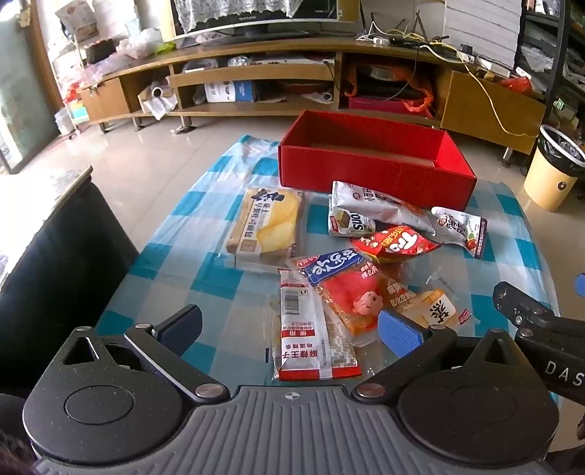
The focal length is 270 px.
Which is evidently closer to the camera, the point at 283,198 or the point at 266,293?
the point at 266,293

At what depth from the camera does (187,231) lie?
355mm

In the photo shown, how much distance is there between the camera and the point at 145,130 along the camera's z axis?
1.255 metres

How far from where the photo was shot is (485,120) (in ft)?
2.392

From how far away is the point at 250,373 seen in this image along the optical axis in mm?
238

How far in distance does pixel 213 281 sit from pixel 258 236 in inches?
2.92

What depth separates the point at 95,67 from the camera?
94.3 cm

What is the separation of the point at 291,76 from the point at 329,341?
91.3cm

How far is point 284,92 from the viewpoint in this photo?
1.057 meters

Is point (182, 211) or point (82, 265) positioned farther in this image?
point (182, 211)

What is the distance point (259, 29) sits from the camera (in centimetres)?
93.6

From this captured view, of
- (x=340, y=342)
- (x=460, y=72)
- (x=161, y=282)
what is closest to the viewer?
(x=340, y=342)

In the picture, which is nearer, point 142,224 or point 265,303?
point 265,303

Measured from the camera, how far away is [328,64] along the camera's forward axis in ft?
2.529

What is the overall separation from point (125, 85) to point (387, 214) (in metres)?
1.465

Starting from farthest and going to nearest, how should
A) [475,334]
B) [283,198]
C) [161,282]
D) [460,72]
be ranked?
[460,72] → [283,198] → [161,282] → [475,334]

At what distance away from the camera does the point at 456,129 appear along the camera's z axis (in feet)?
2.665

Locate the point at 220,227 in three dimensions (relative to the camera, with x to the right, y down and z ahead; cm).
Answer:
(-9.5, -2.7, 35.6)

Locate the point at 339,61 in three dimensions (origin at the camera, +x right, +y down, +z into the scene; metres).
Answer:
(0.164, -0.640, 0.772)

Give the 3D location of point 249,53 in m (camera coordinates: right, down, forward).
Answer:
(-0.163, -0.746, 0.854)

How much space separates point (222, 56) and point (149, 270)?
96.5 cm

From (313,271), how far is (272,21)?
1.111 meters

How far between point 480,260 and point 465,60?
2.940 ft
